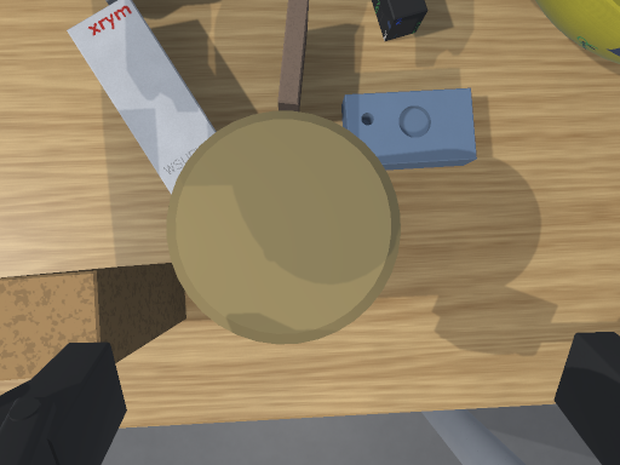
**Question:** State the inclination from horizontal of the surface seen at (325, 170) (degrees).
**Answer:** ~0 deg

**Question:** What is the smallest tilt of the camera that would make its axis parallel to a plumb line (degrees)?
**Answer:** ~3 deg

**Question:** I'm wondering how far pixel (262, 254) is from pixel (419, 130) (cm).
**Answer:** ~14.1 cm

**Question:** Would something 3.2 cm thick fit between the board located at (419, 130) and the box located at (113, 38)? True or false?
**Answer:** true

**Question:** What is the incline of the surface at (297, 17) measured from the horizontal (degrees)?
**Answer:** ~0 deg

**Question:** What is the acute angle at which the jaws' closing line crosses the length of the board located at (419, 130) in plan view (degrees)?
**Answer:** ~3 deg

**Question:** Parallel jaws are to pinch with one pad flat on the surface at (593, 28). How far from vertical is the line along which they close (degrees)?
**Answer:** ~77 deg

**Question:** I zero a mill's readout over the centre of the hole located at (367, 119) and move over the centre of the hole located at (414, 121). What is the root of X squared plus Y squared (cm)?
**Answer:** ~2.6 cm

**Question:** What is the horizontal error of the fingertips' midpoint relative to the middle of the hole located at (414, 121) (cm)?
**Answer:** ~11.2 cm

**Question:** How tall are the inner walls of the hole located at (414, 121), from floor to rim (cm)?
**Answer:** ~0.4 cm

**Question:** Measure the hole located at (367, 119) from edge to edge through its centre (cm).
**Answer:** ~0.7 cm

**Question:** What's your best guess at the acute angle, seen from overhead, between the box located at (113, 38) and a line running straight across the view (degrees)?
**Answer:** ~57 deg

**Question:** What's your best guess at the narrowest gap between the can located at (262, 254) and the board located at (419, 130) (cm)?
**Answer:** ~1.3 cm

